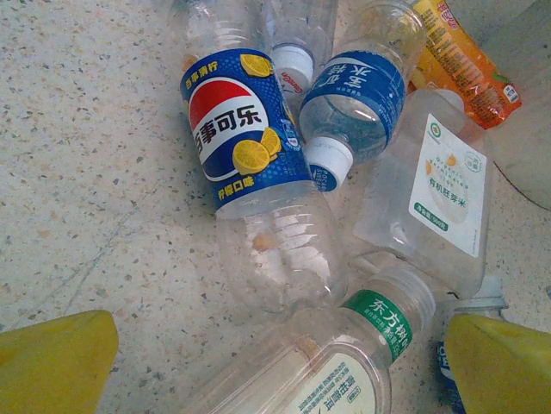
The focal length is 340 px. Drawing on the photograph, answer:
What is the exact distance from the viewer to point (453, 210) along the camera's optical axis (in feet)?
0.713

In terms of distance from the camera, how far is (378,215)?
0.677ft

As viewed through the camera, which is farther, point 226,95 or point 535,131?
point 535,131

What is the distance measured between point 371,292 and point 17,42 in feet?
0.798

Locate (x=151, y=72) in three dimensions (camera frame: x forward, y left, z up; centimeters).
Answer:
(21.4, 8.0, 8.6)

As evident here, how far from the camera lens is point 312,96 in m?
0.213

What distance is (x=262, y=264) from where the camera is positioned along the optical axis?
166mm

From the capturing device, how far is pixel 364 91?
20.0 centimetres

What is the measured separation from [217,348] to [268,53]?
6.72 inches

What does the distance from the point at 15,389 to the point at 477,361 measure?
9.7 centimetres

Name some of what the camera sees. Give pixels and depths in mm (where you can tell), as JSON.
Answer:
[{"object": "flat white-labelled bottle", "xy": [442, 185], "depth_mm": 222}, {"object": "green-banded bottle", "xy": [344, 362], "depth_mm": 147}, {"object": "blue-labelled water bottle", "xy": [357, 94]}, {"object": "orange wrapper", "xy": [465, 60], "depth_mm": 278}, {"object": "Pepsi bottle", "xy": [246, 138], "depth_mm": 164}]

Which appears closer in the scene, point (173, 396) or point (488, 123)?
point (173, 396)

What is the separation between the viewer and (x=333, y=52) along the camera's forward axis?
239mm

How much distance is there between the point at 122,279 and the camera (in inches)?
6.80

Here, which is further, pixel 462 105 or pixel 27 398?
pixel 462 105

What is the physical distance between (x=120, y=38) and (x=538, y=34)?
13.56 inches

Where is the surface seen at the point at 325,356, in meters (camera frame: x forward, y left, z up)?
(0.145, -0.022, -0.065)

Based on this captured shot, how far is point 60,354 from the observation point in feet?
0.236
